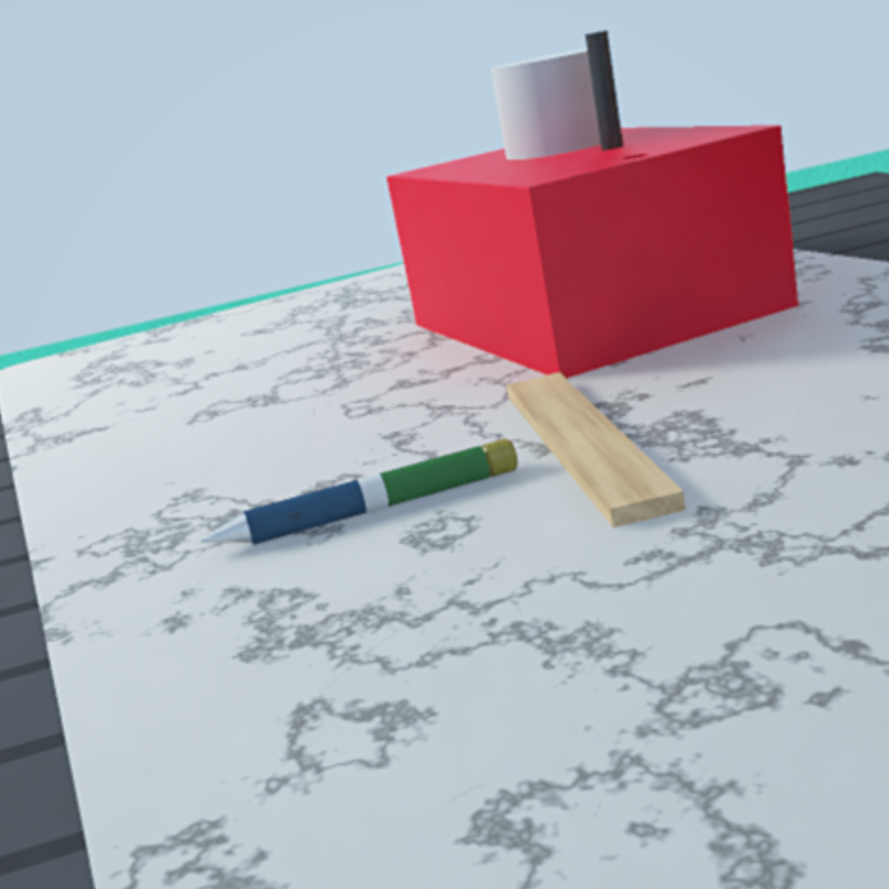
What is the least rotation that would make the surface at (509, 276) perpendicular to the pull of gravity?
90 degrees.
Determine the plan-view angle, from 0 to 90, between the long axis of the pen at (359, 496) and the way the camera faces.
78 degrees.
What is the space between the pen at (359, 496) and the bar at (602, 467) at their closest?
0.011m.
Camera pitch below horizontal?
18 degrees.
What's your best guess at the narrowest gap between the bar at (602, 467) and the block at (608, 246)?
0.007m.
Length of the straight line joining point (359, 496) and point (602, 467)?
0.064m.
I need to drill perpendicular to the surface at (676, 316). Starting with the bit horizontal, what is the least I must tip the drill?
0 degrees.
